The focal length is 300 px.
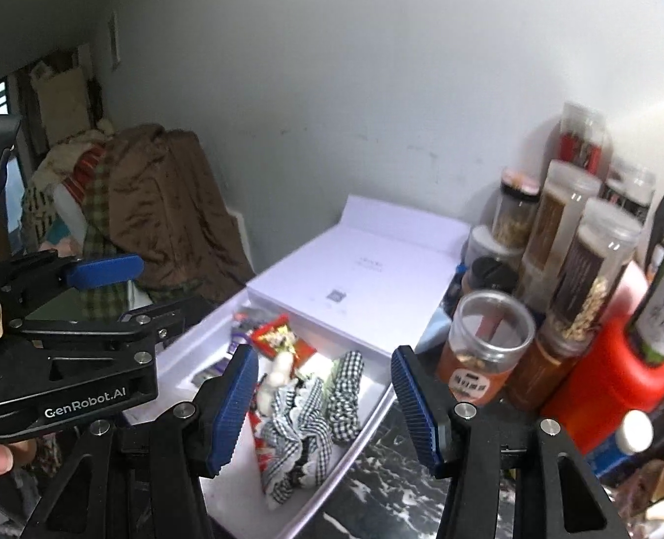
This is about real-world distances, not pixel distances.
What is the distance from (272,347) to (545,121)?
44.4 cm

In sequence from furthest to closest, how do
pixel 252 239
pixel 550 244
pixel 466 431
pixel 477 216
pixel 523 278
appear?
pixel 252 239, pixel 477 216, pixel 523 278, pixel 550 244, pixel 466 431

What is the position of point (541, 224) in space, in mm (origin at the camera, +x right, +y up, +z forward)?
(211, 46, 249)

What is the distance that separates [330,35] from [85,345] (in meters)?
0.561

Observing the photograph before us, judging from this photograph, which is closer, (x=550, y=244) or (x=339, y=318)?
(x=550, y=244)

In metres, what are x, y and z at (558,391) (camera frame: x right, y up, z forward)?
(0.243, -0.130, 0.238)

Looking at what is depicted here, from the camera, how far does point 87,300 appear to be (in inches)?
22.66

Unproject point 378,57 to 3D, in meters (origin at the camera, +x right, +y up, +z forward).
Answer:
(0.075, 0.338, 0.392)

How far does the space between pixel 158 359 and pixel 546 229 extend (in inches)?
16.99

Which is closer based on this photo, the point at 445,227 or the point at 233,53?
the point at 445,227

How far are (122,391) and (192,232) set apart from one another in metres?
0.783

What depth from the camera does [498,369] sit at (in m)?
0.241

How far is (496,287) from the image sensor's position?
0.300 metres

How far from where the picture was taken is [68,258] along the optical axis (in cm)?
13.5

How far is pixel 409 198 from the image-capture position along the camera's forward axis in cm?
49.2

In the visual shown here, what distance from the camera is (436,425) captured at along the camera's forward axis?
7.2cm

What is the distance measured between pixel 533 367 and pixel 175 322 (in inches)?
12.53

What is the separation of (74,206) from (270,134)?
1.771ft

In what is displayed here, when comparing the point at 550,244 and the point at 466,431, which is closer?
the point at 466,431

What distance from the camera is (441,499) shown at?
21.1 centimetres

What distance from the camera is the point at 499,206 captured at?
351mm

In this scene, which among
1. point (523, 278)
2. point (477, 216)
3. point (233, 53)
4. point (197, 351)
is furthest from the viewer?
point (233, 53)

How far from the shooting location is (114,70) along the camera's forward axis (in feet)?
4.099
